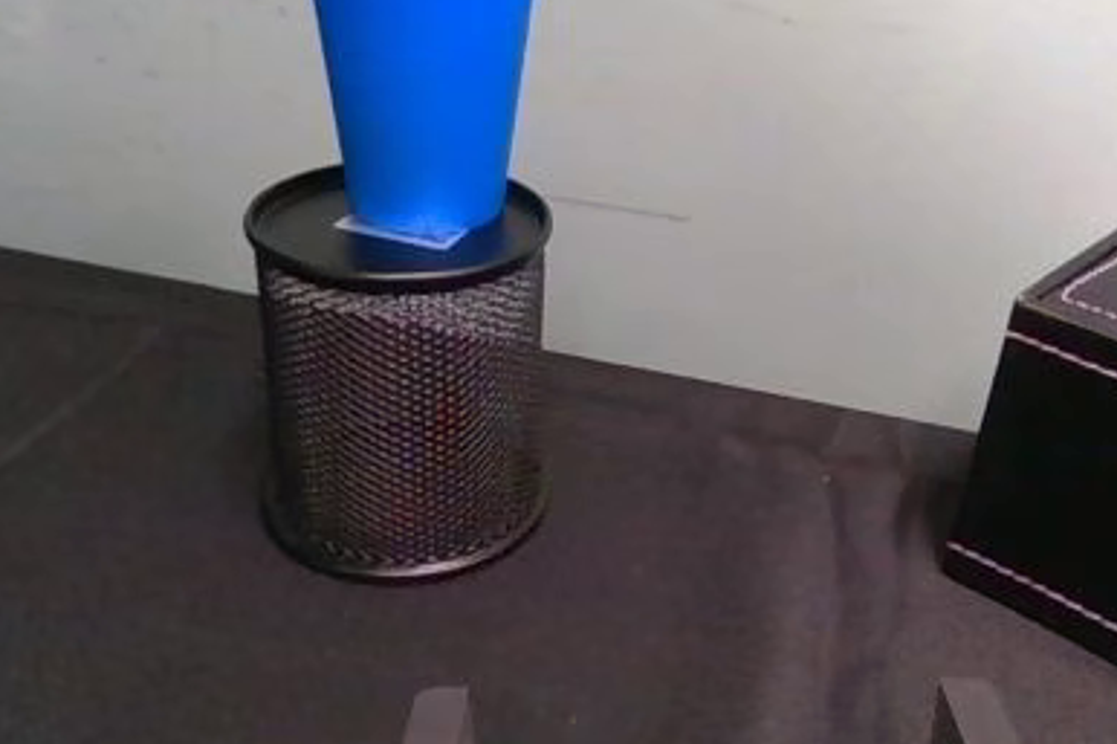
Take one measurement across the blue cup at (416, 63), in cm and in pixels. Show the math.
Real span ≈ 4.9 cm
Endpoints: (328, 63), (522, 63)
Span in the image = 522 - 328 = 194 px
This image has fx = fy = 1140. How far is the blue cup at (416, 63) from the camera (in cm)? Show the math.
Depth = focal length * real span / span in the image = 1140 * 4.9 / 194 = 28.8 cm
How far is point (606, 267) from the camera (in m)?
0.724
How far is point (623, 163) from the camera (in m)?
0.686
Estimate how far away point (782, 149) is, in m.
0.654
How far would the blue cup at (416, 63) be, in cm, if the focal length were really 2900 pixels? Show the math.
Depth = focal length * real span / span in the image = 2900 * 4.9 / 194 = 73.2 cm
